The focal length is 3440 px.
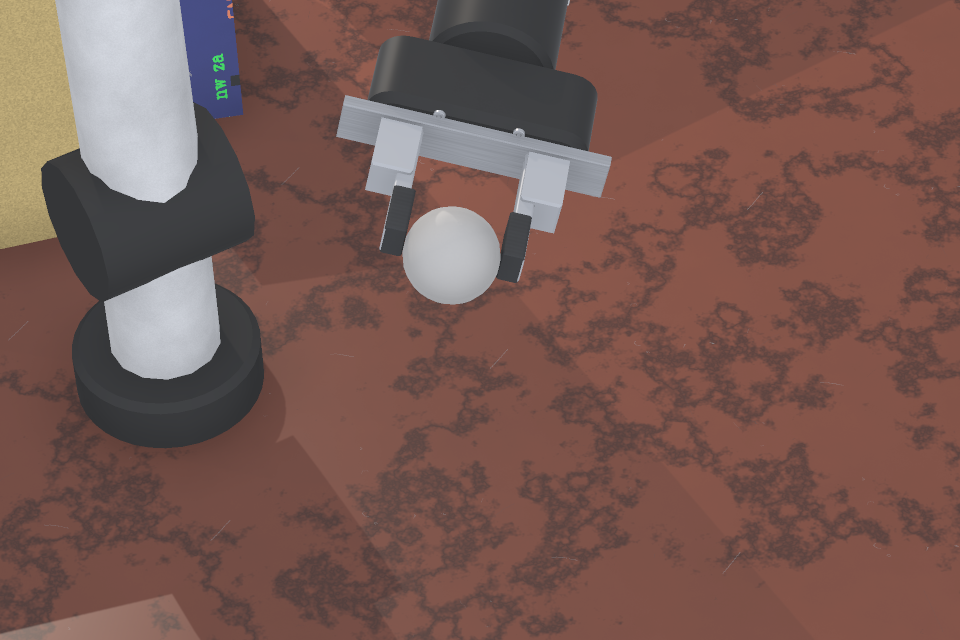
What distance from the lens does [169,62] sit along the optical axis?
66.01 inches

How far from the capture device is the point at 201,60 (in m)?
1.97

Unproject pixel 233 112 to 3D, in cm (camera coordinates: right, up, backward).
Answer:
(-14.4, 12.1, -200.6)

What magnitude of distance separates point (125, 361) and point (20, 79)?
167 millimetres

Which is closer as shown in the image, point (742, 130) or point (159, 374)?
point (159, 374)

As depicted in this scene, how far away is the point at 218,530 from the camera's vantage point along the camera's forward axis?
5.880 feet

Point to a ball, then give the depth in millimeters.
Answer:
(451, 255), 1378 millimeters

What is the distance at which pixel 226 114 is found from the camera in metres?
2.01

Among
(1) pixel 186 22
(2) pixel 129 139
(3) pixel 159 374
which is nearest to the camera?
(2) pixel 129 139

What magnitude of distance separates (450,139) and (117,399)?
17.12 inches

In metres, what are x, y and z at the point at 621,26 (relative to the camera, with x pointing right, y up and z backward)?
(0.084, 0.175, -2.056)

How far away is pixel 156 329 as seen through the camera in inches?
70.53

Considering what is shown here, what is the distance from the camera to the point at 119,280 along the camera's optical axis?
1735 millimetres

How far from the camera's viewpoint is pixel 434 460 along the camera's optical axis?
1.82m

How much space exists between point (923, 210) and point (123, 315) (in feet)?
1.53

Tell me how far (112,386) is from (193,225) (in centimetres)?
12.4

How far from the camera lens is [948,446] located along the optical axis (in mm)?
1821

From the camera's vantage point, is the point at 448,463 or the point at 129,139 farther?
the point at 448,463
